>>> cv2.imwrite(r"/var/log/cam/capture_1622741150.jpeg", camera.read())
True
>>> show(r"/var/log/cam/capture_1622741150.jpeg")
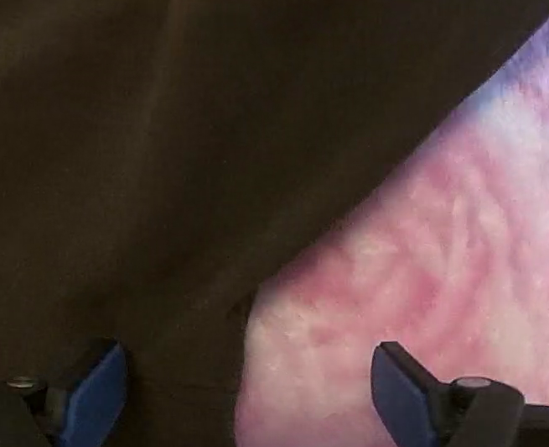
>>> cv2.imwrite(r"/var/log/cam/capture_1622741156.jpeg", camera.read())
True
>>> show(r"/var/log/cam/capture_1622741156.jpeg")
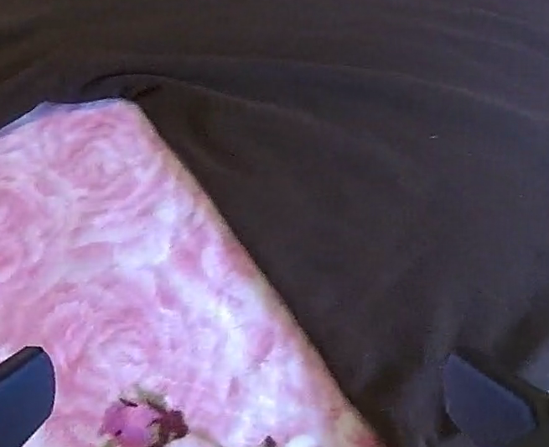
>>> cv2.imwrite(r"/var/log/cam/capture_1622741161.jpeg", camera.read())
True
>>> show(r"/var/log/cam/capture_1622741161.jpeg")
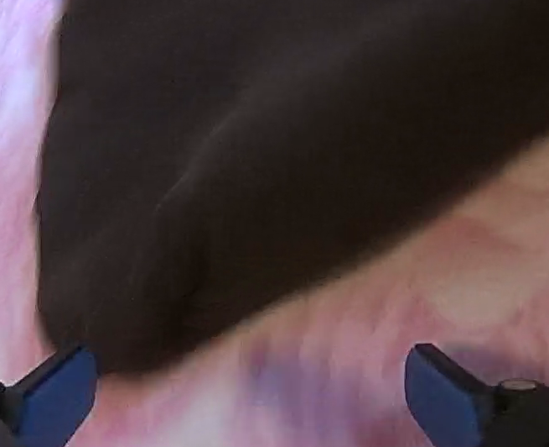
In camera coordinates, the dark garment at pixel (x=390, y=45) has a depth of sixteen centimetres.
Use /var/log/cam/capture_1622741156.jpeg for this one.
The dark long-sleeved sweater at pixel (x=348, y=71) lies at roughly forty-five centimetres from the camera.
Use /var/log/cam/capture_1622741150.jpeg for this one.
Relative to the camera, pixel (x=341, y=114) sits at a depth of seventeen centimetres.
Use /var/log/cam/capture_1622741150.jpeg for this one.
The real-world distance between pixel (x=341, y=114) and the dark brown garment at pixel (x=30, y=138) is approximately nine centimetres.
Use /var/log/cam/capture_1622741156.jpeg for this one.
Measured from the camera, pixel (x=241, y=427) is thirty-three centimetres away.
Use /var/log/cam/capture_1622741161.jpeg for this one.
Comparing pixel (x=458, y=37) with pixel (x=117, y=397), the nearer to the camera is pixel (x=458, y=37).
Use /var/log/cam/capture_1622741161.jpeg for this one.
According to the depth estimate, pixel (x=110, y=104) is twenty-five centimetres from the camera.
